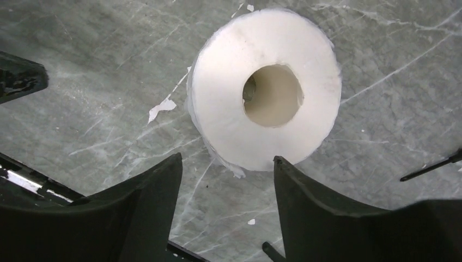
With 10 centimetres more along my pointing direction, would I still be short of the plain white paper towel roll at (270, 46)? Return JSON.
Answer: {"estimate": false}
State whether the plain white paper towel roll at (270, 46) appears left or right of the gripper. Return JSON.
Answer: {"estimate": "right"}
